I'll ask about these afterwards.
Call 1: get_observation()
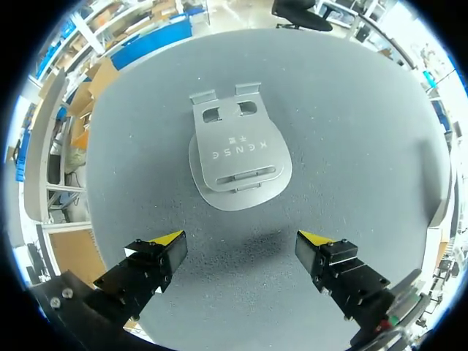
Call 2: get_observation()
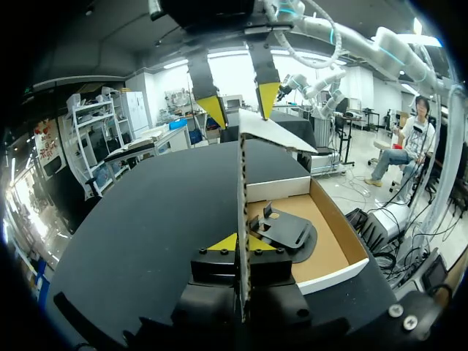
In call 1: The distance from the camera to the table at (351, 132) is five inches.
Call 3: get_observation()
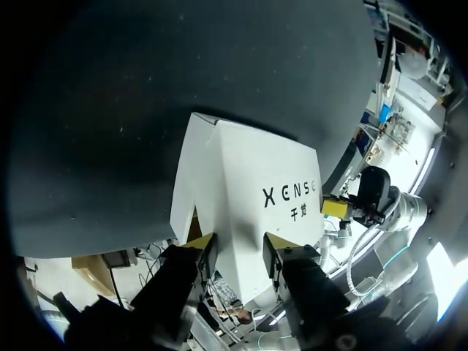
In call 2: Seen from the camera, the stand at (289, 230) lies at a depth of nine inches.
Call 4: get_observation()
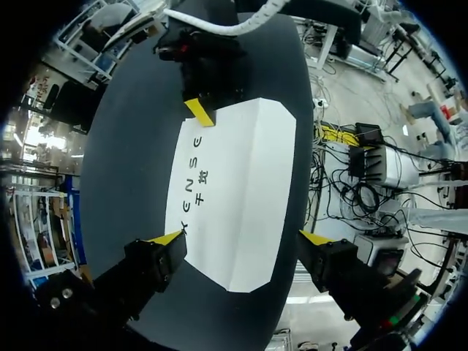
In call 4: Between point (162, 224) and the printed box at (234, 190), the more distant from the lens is point (162, 224).
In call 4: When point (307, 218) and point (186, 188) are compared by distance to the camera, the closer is point (186, 188).
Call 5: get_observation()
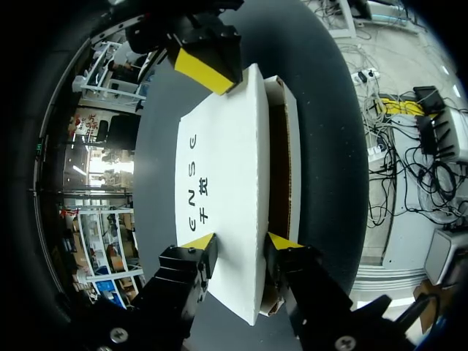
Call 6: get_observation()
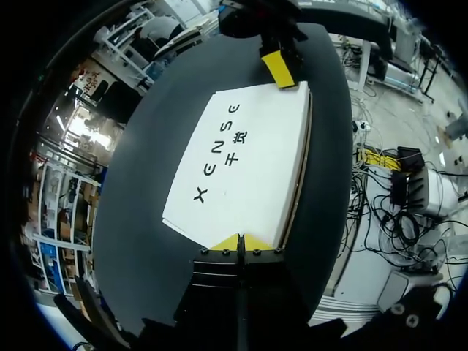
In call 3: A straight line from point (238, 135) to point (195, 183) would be two inches long.
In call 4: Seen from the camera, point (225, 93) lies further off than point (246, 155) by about one inch.
